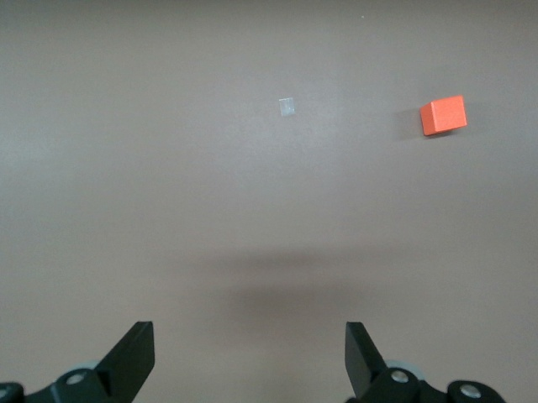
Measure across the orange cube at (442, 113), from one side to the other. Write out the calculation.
Real span ≈ 5.0 cm
Edges: (440, 99), (446, 130)
Span in pixels = √((446 - 440)² + (130 - 99)²) = 32 px
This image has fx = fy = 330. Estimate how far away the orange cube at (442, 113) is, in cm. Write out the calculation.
Distance from the camera = focal length · real span / span in pixels = 330 · 5.0 / 32 = 51.6 cm
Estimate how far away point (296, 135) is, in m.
0.569
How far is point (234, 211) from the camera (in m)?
0.589
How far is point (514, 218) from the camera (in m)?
0.556
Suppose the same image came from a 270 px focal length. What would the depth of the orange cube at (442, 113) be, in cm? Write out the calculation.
Distance from the camera = focal length · real span / span in pixels = 270 · 5.0 / 32 = 42.2 cm
